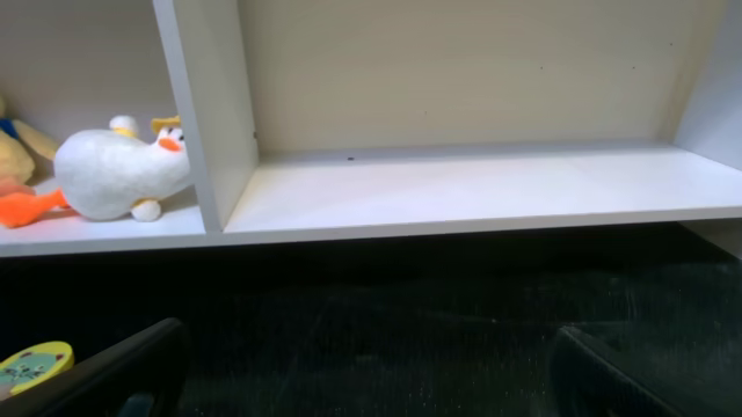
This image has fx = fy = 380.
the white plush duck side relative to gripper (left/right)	left
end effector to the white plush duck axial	20 cm
